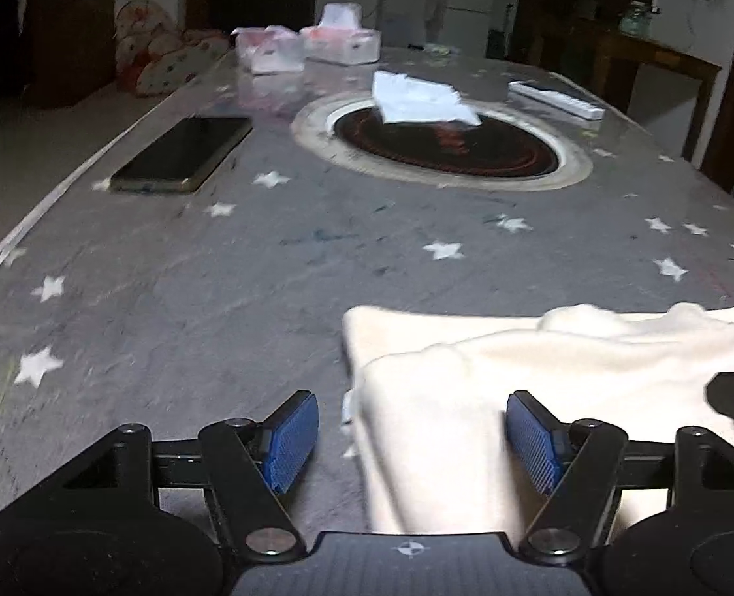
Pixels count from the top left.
- How far into the scene is the point at <181, 0>, counting from the camera?
- From the lens, the point at <181, 0> is about 3.33 meters away.
- What's the depth of the point at <54, 37> in this frame?
- In camera coordinates, the point at <54, 37> has a depth of 2.65 meters.
- Which object, the point at <278, 81> or the point at <252, 281>, has more distance to the camera?
- Seen from the camera, of the point at <278, 81> and the point at <252, 281> the further one is the point at <278, 81>.
- Looking at this photo, is the point at <300, 191> farther from the camera than the point at <82, 151>?
- no
- Find the real distance, not the image one, between the point at <300, 191> and the point at <497, 31>.
- The 3D distance between the point at <300, 191> and the point at <497, 31> comes to 4.72 meters.
- does the point at <497, 31> sit further than 9.9 meters away from the lens
- no
